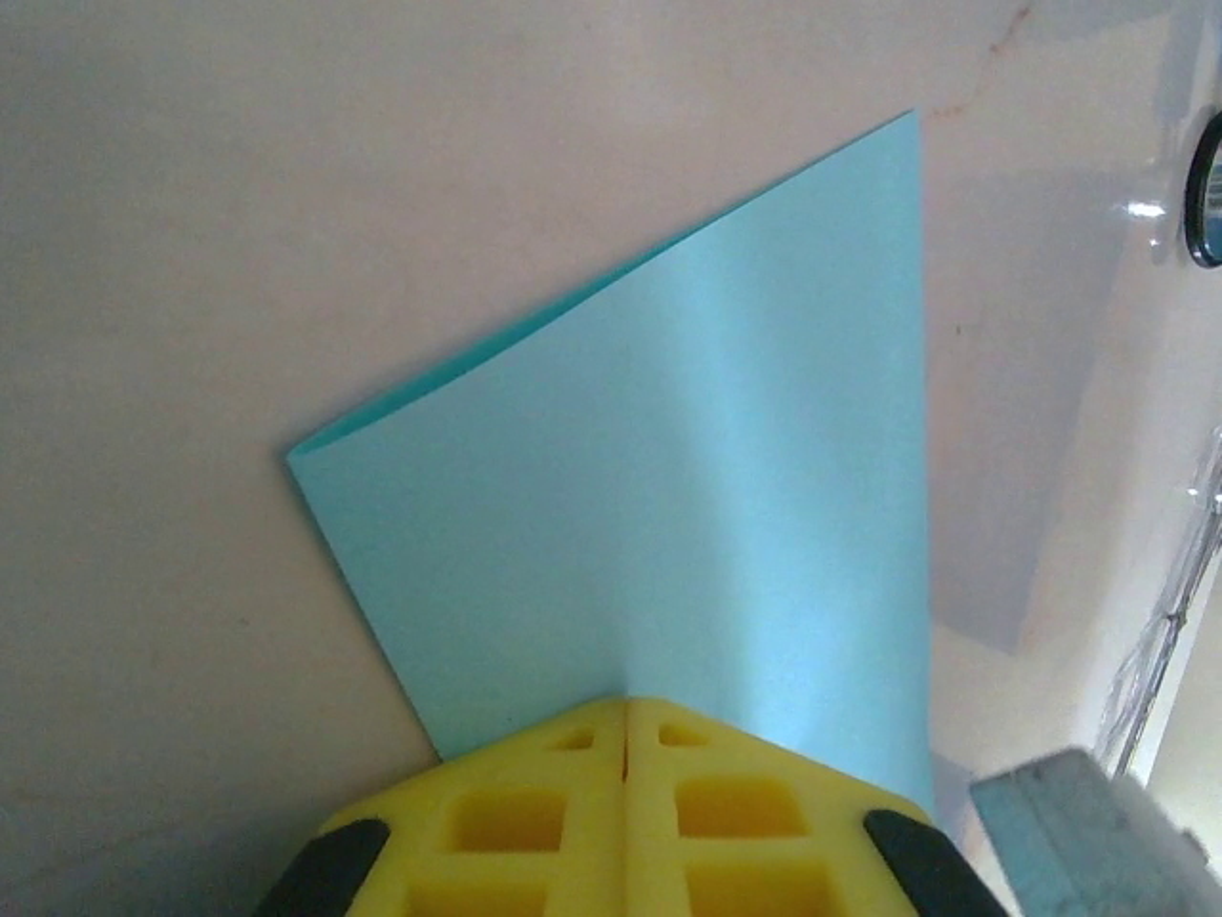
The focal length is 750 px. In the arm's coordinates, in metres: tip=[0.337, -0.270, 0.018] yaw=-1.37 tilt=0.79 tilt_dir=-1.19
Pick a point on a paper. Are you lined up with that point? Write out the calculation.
Paper: pixel (663, 501)
Spot straight below the gripper: (616, 731)
Offset right in the picture ≈ 0.007 m
Offset up in the picture ≈ 0.030 m
Picture right, in the arm's axes = (cos(yaw), sin(yaw)) = (cos(-1.37), sin(-1.37)) = (0.199, -0.980)
Picture up, in the arm's axes = (-sin(yaw), cos(yaw)) = (0.980, 0.199)
Move = offset right * picture right + offset up * picture up = 0.007 * (0.199, -0.980) + 0.030 * (0.980, 0.199) = (0.031, -0.001) m
Target = tip + move = (0.337, -0.270) + (0.031, -0.001) = (0.368, -0.271) m
Length of the move = sqrt(0.031^2 + (-0.001)^2) = 0.031 m
Lined up (within 0.02 m)? 0.031 >= 0.02, so no
